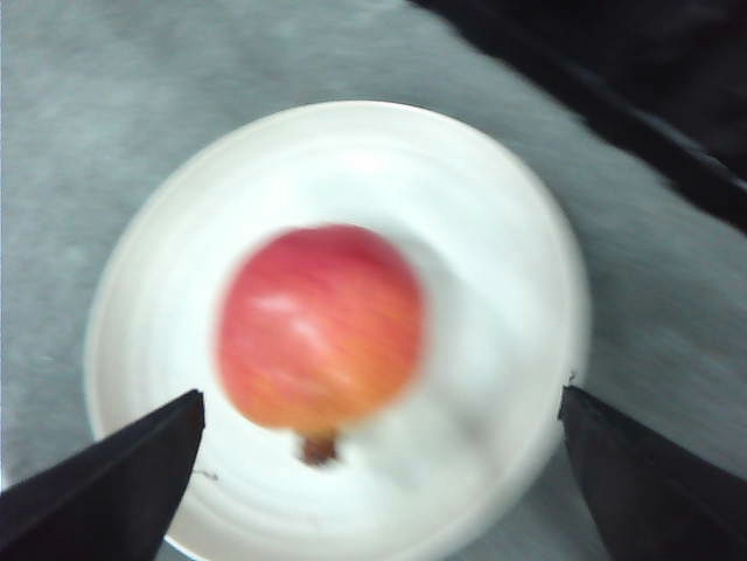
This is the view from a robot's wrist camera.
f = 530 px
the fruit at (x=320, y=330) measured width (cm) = 8.3
